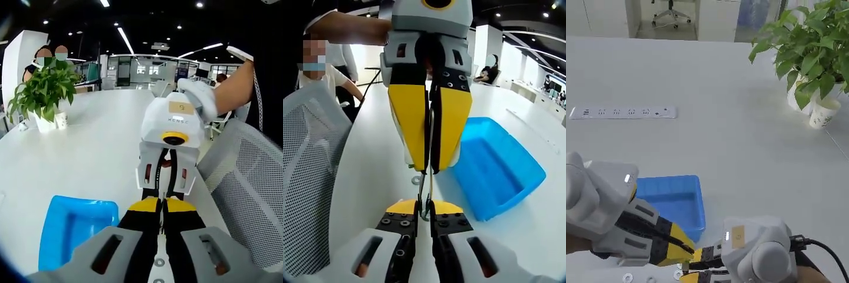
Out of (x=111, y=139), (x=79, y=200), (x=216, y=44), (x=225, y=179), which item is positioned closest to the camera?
(x=79, y=200)

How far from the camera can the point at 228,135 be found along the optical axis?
0.236m

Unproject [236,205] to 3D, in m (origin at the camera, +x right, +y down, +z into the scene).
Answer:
(0.195, 0.139, 0.178)

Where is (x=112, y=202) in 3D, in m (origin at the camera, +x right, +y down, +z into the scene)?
(-0.045, 0.088, 0.163)

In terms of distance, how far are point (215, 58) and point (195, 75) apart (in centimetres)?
179.5

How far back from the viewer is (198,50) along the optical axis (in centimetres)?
371.9

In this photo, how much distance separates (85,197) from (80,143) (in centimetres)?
22.3

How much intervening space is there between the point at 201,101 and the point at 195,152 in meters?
0.074

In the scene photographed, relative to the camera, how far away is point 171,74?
483.6cm

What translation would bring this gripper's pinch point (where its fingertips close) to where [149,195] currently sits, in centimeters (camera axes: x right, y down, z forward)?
(-1.2, 1.4, 4.0)

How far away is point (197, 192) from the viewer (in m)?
0.229

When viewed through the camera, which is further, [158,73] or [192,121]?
[158,73]

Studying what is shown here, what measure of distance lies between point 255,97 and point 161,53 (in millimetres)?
6030

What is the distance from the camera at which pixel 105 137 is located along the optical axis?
433 mm

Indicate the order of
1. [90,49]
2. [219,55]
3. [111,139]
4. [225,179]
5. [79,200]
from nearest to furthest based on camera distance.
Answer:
[79,200] → [225,179] → [111,139] → [90,49] → [219,55]

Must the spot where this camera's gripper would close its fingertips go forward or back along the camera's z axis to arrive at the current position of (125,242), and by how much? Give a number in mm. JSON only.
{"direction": "back", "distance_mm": 69}

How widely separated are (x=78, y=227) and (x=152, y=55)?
19.886ft

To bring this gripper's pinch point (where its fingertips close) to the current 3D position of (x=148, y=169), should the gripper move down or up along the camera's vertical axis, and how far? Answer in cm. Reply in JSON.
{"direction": "up", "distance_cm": 2.1}

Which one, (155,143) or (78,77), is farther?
(78,77)

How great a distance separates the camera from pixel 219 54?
134.30 inches

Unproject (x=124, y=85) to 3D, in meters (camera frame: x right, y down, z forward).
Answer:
(-0.820, -2.490, 5.166)

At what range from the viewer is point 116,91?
1384mm

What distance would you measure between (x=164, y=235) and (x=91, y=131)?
0.442 meters

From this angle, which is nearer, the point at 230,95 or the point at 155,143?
the point at 155,143

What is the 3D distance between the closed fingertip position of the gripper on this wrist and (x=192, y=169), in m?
0.068

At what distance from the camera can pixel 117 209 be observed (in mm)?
158

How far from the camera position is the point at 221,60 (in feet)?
12.617
